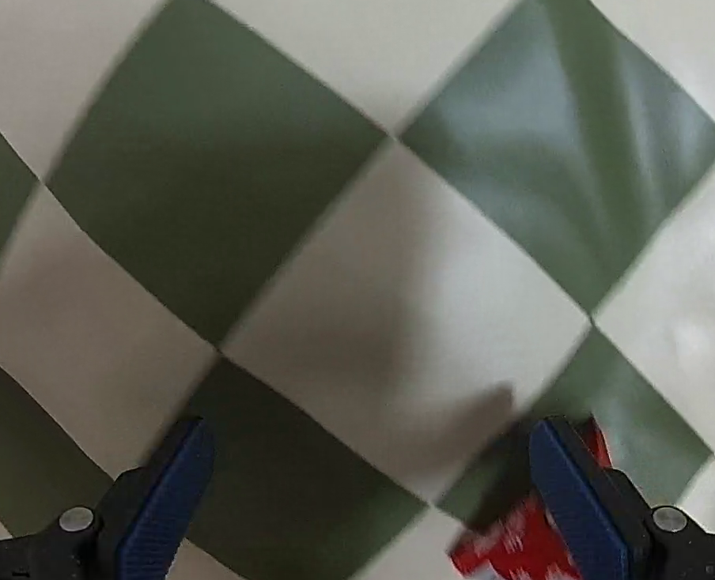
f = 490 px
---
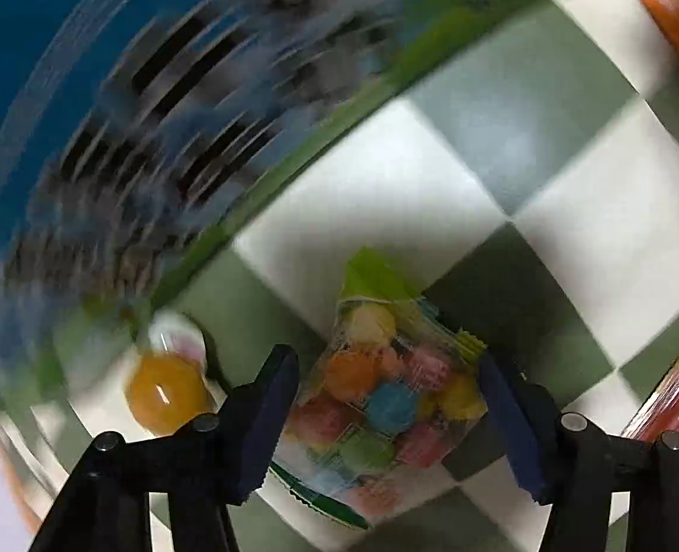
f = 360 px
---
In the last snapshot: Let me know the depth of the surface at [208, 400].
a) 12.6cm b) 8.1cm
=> a) 12.6cm
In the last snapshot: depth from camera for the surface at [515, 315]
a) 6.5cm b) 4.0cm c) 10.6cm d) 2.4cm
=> c) 10.6cm
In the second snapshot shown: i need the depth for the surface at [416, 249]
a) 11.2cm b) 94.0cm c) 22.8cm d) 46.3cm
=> a) 11.2cm
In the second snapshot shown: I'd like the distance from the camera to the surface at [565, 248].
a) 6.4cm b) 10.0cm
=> b) 10.0cm
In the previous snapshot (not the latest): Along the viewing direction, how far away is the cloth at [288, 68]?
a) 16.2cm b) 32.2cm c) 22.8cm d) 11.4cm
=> d) 11.4cm
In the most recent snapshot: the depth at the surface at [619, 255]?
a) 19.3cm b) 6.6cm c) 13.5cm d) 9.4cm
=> d) 9.4cm
